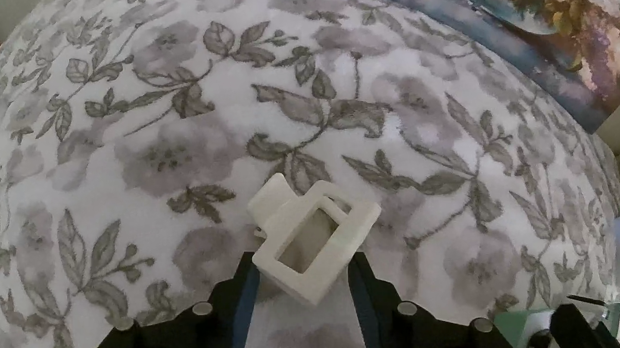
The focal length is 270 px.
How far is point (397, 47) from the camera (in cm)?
19.6
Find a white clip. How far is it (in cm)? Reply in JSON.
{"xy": [281, 214], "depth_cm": 12.0}
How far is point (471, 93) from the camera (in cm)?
19.0
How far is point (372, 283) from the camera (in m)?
0.09
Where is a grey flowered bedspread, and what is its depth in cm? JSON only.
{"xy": [121, 132], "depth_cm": 14.5}
